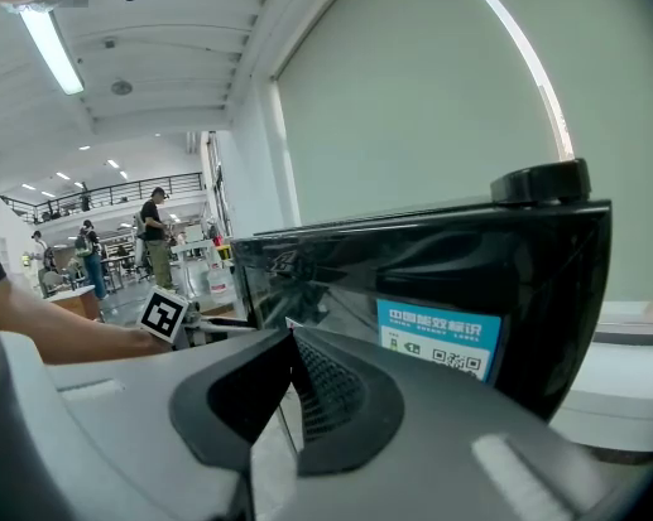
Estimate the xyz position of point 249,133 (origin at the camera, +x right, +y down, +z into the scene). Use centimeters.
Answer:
(-82.8, -142.6, 173.4)

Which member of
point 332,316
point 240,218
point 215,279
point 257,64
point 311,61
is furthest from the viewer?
point 240,218

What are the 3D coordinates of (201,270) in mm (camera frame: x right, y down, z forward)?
(-2132, 223, 2872)

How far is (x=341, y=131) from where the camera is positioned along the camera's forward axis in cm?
110.5

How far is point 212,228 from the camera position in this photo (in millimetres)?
4750

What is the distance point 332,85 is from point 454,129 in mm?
874

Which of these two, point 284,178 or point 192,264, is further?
point 192,264

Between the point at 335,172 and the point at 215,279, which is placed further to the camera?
the point at 215,279

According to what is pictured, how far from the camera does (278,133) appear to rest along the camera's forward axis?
1518mm

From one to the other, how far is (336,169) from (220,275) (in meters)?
1.871

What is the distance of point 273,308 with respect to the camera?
244 mm

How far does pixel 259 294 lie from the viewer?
0.268 m

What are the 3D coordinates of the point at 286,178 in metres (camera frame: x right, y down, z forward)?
(-0.357, -0.750, 1.614)

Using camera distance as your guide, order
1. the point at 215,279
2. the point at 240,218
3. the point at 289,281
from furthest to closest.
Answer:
the point at 240,218
the point at 215,279
the point at 289,281

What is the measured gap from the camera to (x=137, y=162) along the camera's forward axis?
10.475 feet

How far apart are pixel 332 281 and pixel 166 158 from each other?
6291 millimetres

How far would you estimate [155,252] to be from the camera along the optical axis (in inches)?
82.65

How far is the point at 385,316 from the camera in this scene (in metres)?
0.118

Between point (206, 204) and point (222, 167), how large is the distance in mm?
2385

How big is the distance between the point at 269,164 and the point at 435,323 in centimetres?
180.8

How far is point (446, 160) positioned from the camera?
745 millimetres

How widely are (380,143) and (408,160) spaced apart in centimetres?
20.0

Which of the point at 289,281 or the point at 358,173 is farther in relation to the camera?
the point at 358,173
